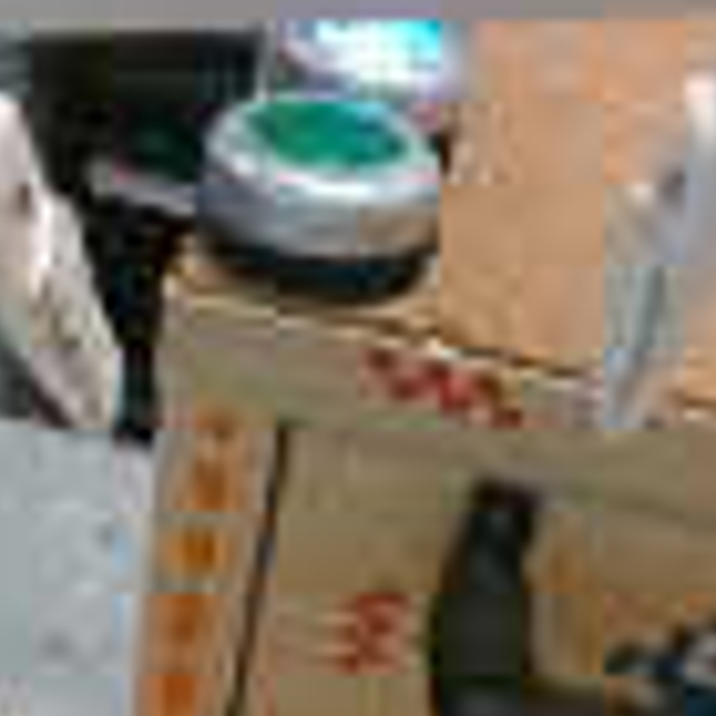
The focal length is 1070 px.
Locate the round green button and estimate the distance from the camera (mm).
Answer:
(322, 158), 299 mm

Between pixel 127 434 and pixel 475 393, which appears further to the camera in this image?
pixel 127 434

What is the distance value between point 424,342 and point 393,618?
11.8 cm

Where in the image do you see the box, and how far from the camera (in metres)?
(434, 506), 0.343 metres

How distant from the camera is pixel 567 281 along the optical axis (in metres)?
0.343

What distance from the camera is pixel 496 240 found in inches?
14.02

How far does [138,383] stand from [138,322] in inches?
4.25

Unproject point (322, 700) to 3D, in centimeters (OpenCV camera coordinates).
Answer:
(-1.3, 13.0, 40.7)

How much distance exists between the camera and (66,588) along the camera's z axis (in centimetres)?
76.5

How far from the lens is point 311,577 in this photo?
37.1 centimetres

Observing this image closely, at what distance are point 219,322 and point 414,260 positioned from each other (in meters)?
0.059

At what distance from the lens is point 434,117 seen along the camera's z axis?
0.363 metres

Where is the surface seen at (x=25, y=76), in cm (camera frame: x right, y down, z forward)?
(-44.8, -38.1, 148.5)

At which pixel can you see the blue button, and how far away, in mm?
[363,46], 358 mm

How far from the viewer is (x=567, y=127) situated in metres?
0.444

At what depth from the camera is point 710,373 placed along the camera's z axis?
0.314 metres

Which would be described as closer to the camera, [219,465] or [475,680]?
[475,680]

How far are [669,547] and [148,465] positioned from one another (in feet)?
1.969

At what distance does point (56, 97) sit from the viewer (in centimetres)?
157.7
